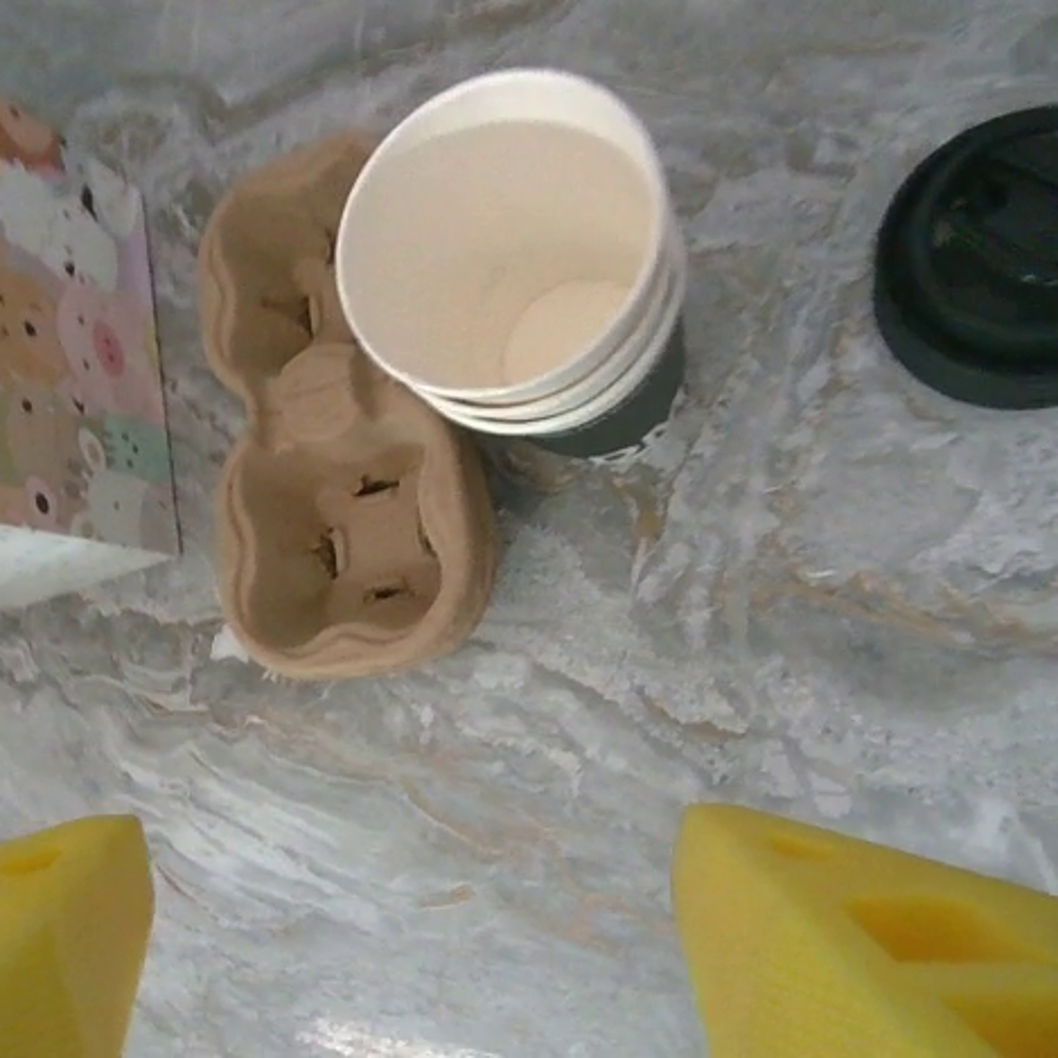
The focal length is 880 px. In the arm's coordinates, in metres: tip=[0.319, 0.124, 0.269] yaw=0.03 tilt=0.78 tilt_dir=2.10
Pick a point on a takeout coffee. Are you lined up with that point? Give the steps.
Takeout coffee: pixel (504, 224)
Where the gripper would land if lowered vertically: (715, 753)
Error right in the image ≈ -0.034 m
Error up in the image ≈ 0.163 m
Image right, in the arm's axes = (cos(yaw), sin(yaw)) = (cos(0.03), sin(0.03)) = (1.000, 0.030)
Image up, in the arm's axes = (-sin(yaw), cos(yaw)) = (-0.030, 1.000)
Move = error right × image right + error up × image up = -0.034 × (1.000, 0.030) + 0.163 × (-0.030, 1.000) = (-0.039, 0.162) m
Goal = tip + move = (0.319, 0.124) + (-0.039, 0.162) = (0.280, 0.286) m
Length of the move = √((-0.039)² + 0.162²) = 0.167 m
Lined up (within 0.02 m)? 0.167 ≥ 0.02, so no
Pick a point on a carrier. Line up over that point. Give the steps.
Carrier: pixel (344, 517)
Where the gripper would land if lowered vertically: (715, 753)
Error right in the image ≈ -0.137 m
Error up in the image ≈ 0.098 m
Image right, in the arm's axes = (cos(yaw), sin(yaw)) = (cos(0.03), sin(0.03)) = (1.000, 0.030)
Image up, in the arm's axes = (-sin(yaw), cos(yaw)) = (-0.030, 1.000)
Move = error right × image right + error up × image up = -0.137 × (1.000, 0.030) + 0.098 × (-0.030, 1.000) = (-0.140, 0.094) m
Goal = tip + move = (0.319, 0.124) + (-0.140, 0.094) = (0.179, 0.218) m
Length of the move = √((-0.140)² + 0.094²) = 0.169 m
Lined up before moving (within 0.02 m)? 0.169 ≥ 0.02, so no
